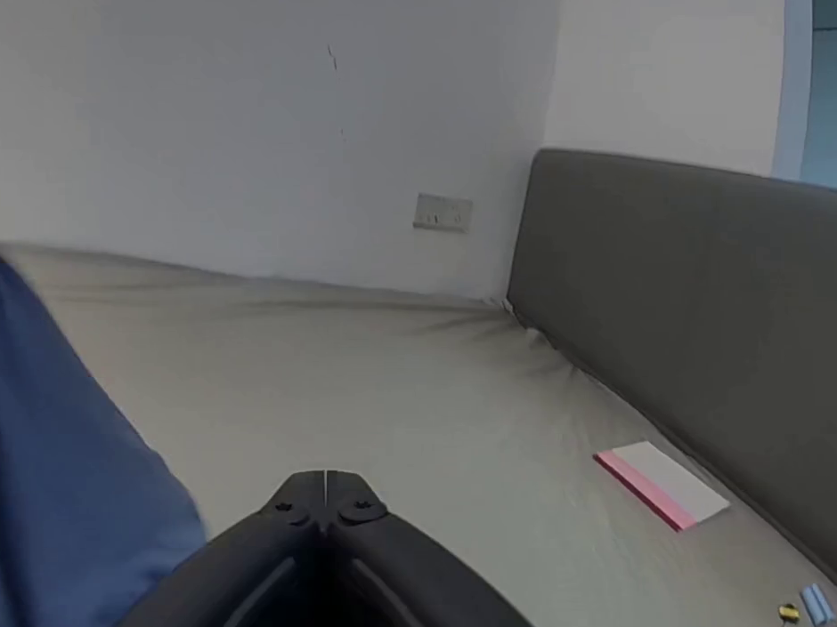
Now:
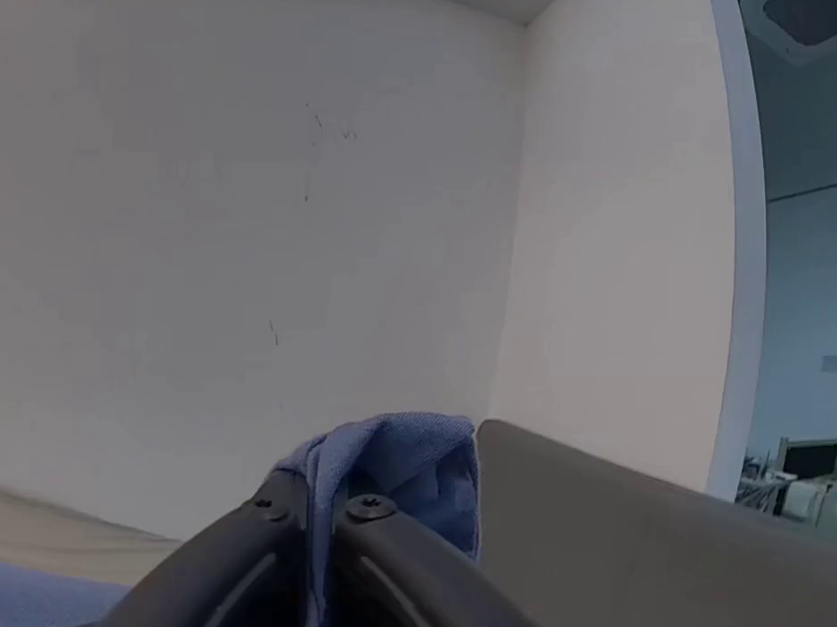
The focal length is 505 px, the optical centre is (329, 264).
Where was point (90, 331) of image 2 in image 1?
[143, 69]
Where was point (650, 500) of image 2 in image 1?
[716, 187]
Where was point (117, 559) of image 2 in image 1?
[182, 295]
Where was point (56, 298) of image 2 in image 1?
[105, 43]
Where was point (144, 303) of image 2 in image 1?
[198, 36]
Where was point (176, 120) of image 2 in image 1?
out of view
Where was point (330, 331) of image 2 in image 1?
[386, 56]
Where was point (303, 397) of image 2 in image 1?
[361, 120]
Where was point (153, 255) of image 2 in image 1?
out of view
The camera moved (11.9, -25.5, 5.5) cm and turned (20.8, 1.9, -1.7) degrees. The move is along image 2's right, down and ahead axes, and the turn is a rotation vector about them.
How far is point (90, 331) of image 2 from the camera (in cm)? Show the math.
Same point in image 1: (143, 69)
Lens distortion: too large to triangulate
Depth by eye: about 129.7 cm
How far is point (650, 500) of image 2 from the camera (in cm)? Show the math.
Same point in image 1: (716, 187)
Lens distortion: too large to triangulate
Depth by eye: about 69.9 cm
